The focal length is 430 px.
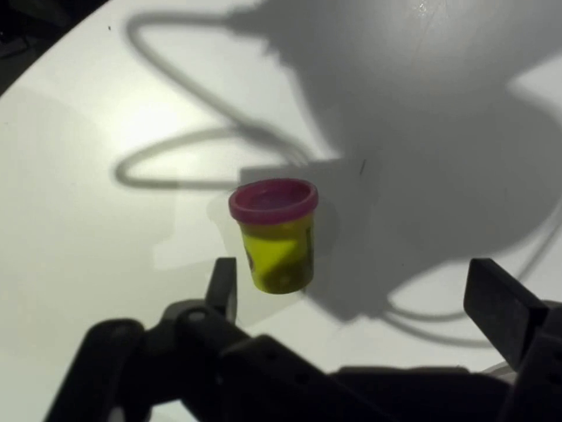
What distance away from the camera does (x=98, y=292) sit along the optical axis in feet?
0.909

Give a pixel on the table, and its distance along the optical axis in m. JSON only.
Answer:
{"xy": [25, 329], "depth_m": 0.280}

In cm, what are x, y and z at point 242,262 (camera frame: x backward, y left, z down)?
(-27.8, 2.5, 3.4)

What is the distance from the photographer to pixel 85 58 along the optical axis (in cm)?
24.0

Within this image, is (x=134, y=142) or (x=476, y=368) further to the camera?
(x=476, y=368)

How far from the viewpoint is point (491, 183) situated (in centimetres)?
27.6

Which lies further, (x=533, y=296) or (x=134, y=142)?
(x=134, y=142)

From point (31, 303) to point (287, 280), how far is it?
17.0 cm

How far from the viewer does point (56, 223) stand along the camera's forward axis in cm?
26.3

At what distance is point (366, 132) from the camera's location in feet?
0.859

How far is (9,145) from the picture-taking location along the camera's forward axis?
250 mm

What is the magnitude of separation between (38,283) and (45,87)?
0.122 m

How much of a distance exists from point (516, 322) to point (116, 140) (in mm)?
222

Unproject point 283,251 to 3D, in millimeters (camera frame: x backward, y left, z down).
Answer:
(-234, -1, 22)

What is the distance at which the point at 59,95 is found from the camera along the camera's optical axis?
24.5cm

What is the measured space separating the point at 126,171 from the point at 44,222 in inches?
2.41

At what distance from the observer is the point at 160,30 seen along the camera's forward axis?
0.240 metres

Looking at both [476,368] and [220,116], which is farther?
[476,368]
